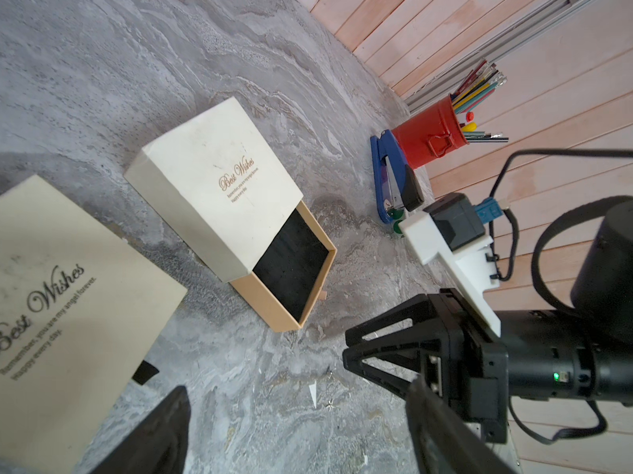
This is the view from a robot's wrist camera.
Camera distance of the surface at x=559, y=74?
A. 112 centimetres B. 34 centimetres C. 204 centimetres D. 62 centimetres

D. 62 centimetres

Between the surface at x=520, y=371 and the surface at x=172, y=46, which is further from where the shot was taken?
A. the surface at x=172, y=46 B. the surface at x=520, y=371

A. the surface at x=172, y=46

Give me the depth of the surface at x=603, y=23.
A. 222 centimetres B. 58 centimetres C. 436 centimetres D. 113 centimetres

B. 58 centimetres

